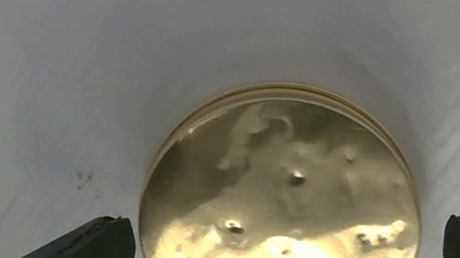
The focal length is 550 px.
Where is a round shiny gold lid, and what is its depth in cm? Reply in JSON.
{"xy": [280, 212], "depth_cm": 15.3}
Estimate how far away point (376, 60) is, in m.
0.15
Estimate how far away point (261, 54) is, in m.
0.15
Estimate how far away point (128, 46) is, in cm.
15.4
